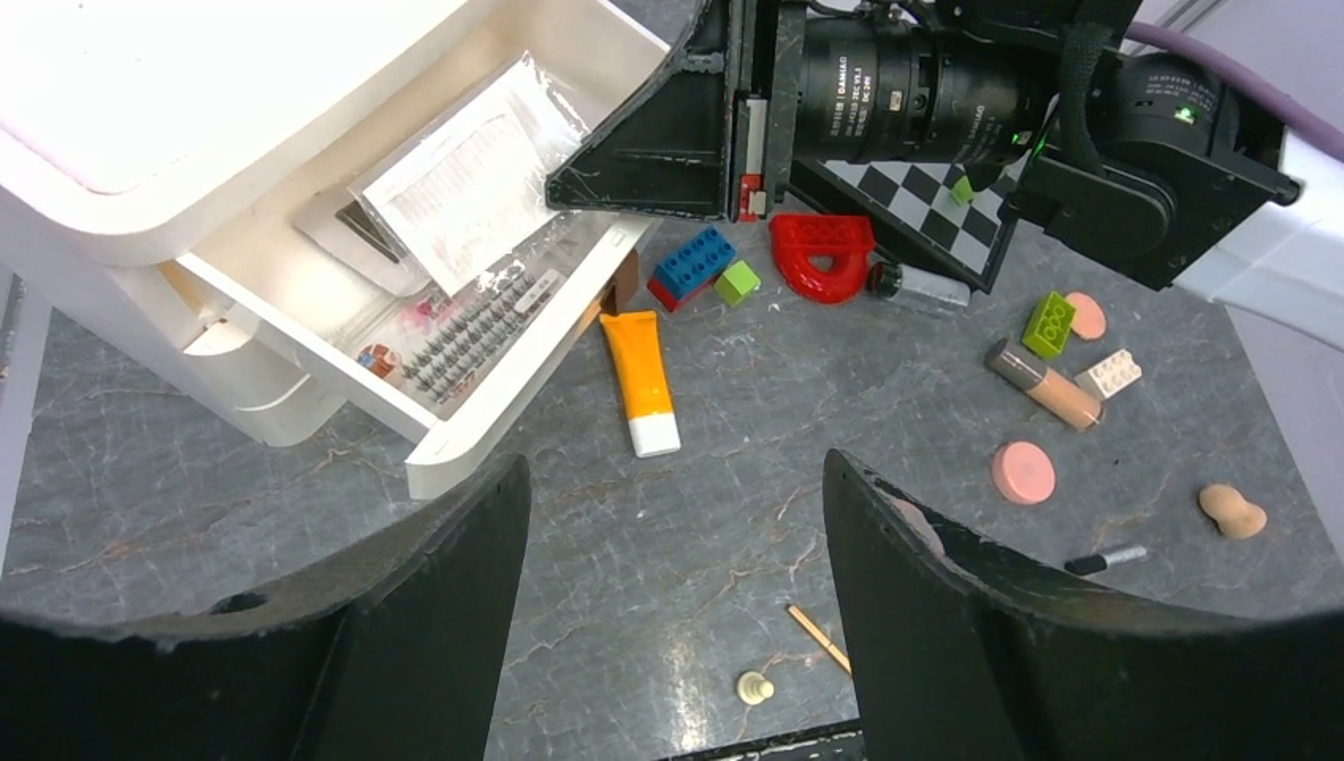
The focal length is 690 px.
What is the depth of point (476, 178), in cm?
30.2
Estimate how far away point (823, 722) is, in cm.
48.3
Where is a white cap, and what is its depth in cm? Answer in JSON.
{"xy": [655, 436], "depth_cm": 50.4}
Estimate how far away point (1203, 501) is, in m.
0.655
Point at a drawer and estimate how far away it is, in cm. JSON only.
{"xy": [300, 302], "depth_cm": 31.8}
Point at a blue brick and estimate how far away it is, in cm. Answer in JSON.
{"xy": [693, 265], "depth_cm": 54.5}
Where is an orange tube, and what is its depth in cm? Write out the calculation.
Location: (631, 328)
Endpoints: (627, 312), (658, 453)
Size in the image = sqrt((658 - 627)**2 + (453 - 312)**2) = 144 px
True size ~ 11.6 cm
Depth = focal length * true size / size in the image = 690 * 11.6 / 144 = 55.6 cm
